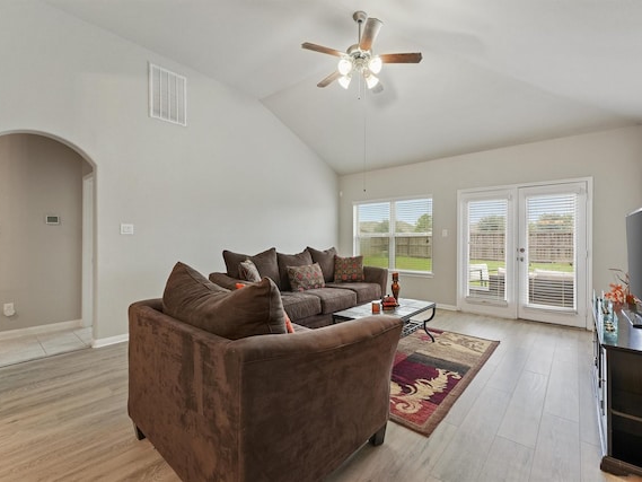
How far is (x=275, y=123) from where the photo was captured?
517cm

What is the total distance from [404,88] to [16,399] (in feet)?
15.4

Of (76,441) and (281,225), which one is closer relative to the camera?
(76,441)

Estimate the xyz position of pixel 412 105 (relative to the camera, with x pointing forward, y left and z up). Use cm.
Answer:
(409, -124, 182)

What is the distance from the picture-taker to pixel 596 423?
72.3 inches

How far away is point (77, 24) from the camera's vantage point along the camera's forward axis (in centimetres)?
323

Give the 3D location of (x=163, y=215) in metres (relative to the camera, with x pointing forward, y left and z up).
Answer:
(3.87, 1.92, 0.32)

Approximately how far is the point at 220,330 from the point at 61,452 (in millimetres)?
1362

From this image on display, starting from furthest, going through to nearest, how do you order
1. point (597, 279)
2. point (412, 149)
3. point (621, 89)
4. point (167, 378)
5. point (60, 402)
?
point (412, 149), point (597, 279), point (621, 89), point (60, 402), point (167, 378)

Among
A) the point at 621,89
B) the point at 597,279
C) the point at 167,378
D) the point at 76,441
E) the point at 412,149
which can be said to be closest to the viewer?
the point at 167,378

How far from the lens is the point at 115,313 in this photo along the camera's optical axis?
3511 mm

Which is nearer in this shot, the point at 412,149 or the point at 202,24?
the point at 202,24

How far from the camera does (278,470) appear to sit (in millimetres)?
1146

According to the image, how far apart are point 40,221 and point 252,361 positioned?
431 centimetres

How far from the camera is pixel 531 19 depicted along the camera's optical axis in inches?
86.4

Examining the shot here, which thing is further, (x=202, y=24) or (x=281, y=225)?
(x=281, y=225)

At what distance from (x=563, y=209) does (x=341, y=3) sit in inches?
143

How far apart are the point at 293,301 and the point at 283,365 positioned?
2.33 meters

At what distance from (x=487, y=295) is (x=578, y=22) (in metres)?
3.45

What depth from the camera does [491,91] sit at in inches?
137

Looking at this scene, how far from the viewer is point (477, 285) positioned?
4608 mm

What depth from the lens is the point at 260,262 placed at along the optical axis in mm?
3993

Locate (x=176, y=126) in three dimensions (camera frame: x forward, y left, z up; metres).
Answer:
(3.98, 1.81, 1.44)
